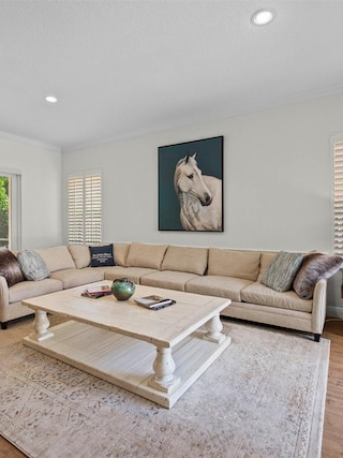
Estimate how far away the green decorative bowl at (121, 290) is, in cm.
264.1
